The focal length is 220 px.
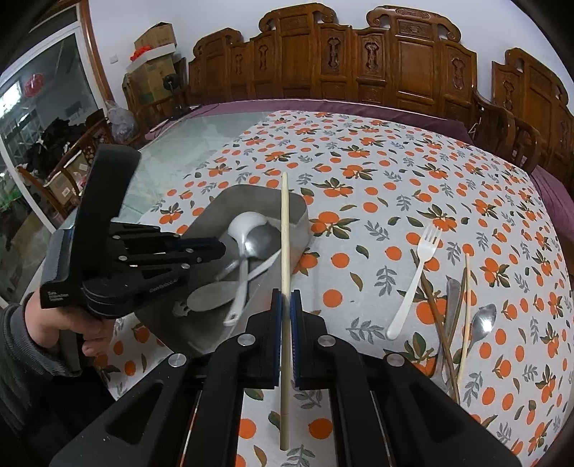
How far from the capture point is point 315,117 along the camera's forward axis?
56.5cm

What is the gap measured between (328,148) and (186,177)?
31.2 centimetres

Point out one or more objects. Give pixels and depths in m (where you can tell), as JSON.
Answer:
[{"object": "grey metal tray", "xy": [215, 212], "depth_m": 0.278}, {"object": "white plastic fork", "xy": [416, 277], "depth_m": 0.214}, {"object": "pale chopstick", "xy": [284, 252]}, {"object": "small metal spoon", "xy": [483, 323]}]

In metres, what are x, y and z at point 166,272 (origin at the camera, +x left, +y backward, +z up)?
(0.090, -0.148, -0.022)

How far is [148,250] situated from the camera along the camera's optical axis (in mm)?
182

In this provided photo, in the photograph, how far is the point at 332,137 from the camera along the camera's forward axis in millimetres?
461

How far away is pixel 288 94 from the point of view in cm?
116.8

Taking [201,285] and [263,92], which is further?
[263,92]

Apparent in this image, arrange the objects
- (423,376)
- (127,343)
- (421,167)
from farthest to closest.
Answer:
(421,167) > (127,343) > (423,376)

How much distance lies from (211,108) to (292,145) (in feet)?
4.290

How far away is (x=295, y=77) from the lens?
3.539ft

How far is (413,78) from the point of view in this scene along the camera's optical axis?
0.761 meters

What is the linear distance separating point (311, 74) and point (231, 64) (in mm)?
657

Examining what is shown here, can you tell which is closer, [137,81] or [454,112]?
[454,112]

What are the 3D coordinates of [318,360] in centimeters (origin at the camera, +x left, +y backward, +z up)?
(-1.2, -7.3, -4.3)

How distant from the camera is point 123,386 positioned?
0.168m

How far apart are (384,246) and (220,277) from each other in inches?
7.93

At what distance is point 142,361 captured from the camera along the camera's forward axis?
192mm
